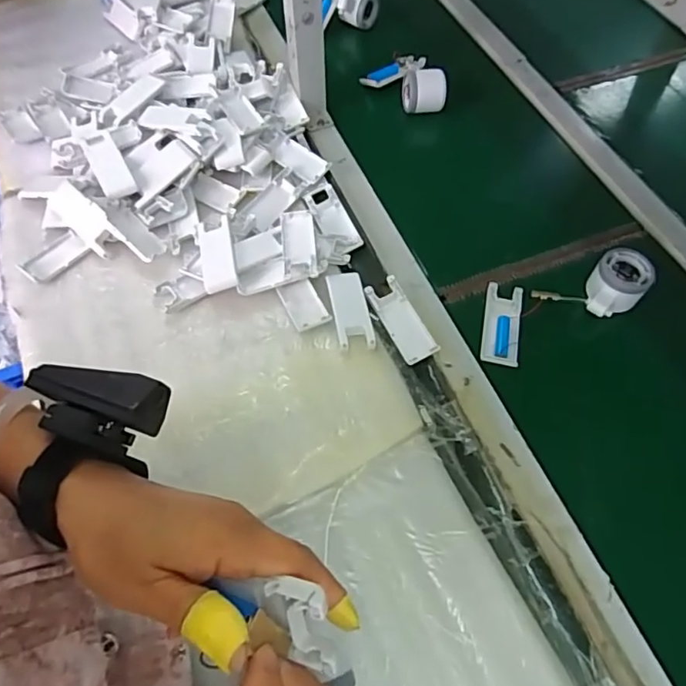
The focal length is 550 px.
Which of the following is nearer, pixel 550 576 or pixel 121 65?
pixel 550 576

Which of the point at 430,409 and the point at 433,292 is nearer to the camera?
the point at 430,409

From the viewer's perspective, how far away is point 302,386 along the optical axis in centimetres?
57.2

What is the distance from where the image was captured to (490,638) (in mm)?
470

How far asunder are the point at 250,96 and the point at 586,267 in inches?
19.33

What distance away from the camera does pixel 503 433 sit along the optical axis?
562 millimetres

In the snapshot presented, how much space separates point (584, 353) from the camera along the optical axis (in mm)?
593

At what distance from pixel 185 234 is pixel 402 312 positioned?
0.278 metres

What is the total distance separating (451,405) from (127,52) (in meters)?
0.731

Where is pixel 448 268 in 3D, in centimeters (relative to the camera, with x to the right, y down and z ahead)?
(15.6, -11.1, 80.9)

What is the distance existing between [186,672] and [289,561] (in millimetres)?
209

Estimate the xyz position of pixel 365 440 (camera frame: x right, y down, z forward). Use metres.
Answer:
(0.022, 0.094, 0.546)

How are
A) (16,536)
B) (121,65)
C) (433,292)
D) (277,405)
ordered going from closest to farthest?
(16,536) < (277,405) < (433,292) < (121,65)

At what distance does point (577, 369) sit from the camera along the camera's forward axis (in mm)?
588

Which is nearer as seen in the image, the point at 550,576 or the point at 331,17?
the point at 550,576

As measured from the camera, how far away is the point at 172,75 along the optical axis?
0.764 m

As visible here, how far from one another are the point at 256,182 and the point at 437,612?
52.7 centimetres

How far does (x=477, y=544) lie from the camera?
0.508 meters

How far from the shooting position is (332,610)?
0.904 ft

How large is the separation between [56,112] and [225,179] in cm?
26.7

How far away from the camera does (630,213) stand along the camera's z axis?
2.328 ft

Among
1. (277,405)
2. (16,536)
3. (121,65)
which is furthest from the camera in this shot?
(121,65)

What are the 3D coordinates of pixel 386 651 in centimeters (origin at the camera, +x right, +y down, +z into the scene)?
(3.6, 25.2, 46.8)
